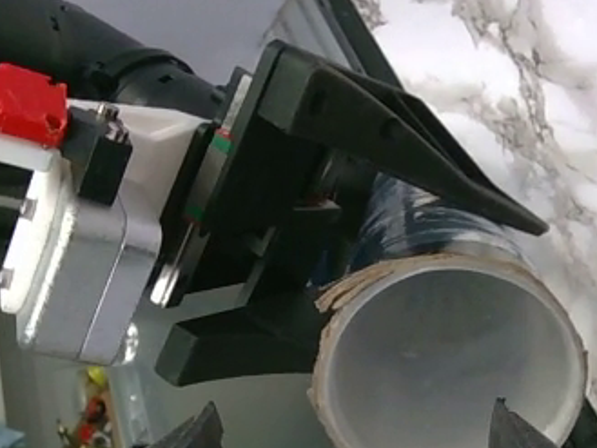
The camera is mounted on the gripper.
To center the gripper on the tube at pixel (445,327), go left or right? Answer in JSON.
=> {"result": "right"}
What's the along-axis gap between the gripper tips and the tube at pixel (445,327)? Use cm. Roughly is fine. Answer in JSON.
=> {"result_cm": 4}
